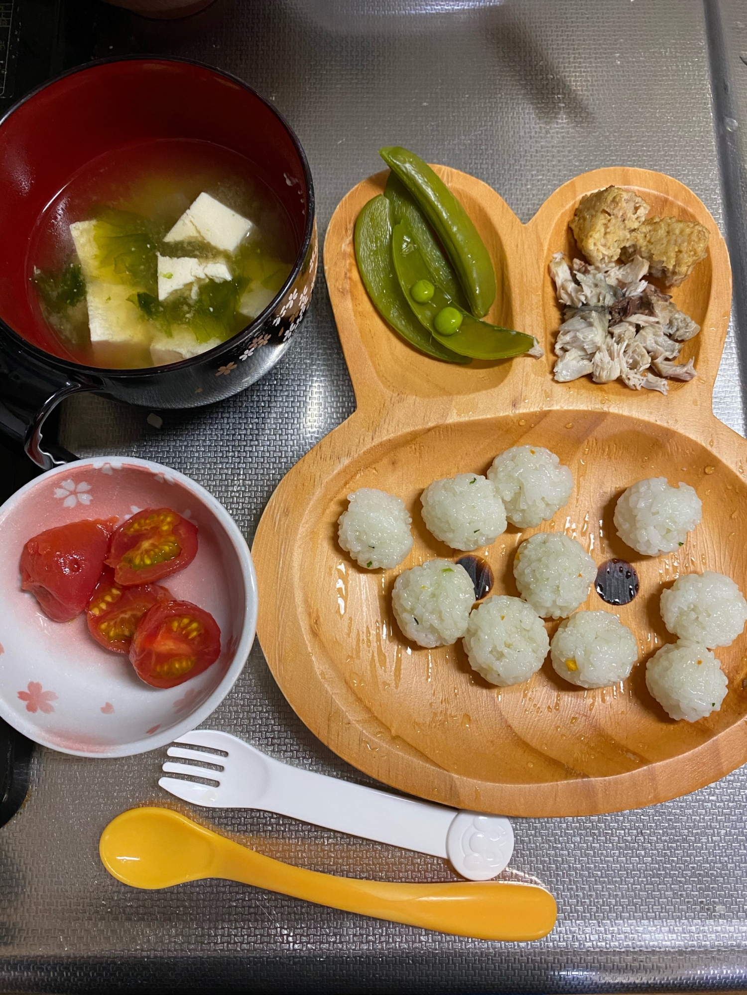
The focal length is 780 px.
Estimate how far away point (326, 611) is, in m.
0.235
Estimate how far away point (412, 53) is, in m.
0.281
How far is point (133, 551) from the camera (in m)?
0.209
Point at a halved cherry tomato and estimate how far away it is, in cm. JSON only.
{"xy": [64, 566], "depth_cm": 20.5}
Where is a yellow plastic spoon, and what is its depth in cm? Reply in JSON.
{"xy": [218, 855], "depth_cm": 22.8}
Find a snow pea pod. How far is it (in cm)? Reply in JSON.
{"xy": [388, 281], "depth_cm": 24.3}
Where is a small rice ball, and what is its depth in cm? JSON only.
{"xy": [505, 641], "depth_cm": 22.4}
